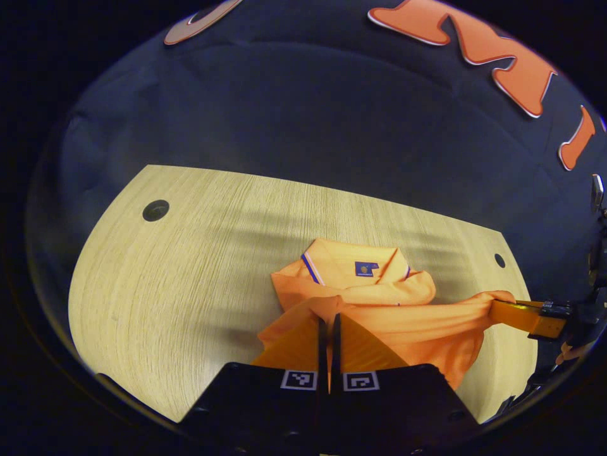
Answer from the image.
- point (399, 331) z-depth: 6.5 in
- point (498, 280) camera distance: 12.5 in
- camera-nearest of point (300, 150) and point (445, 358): point (445, 358)
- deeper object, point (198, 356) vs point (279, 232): point (279, 232)
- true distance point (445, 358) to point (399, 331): 4.7 in
